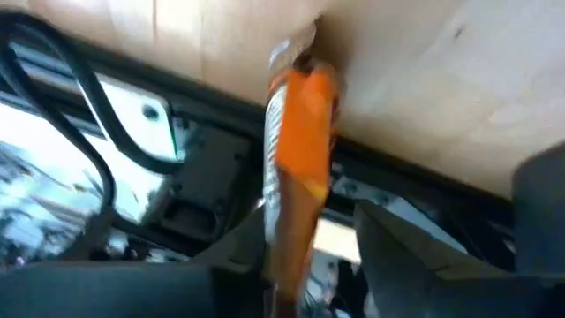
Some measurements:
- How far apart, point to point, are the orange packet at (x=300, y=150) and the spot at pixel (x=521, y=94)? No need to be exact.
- Roughly 12 cm.
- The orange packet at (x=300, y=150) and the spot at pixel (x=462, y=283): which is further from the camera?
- The orange packet at (x=300, y=150).
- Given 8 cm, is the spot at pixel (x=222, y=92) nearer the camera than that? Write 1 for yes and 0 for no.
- 0
